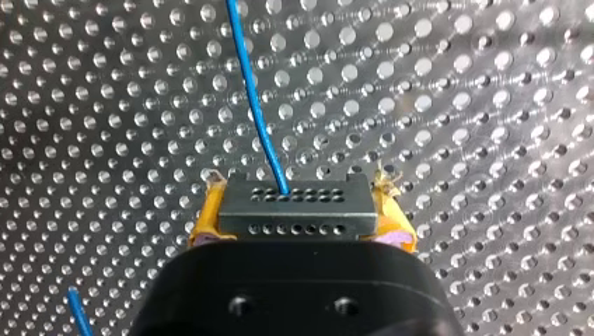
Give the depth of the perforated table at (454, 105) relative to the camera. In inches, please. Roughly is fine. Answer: 9 inches.
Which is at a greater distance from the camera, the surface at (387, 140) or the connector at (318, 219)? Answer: The surface at (387, 140).
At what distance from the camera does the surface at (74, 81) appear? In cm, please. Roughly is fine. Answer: 28 centimeters.
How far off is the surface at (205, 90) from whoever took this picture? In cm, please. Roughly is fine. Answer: 26 centimeters.
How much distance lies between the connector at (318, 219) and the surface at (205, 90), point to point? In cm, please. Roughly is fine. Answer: 17 centimeters.
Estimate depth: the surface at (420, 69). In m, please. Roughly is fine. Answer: 0.23 meters.
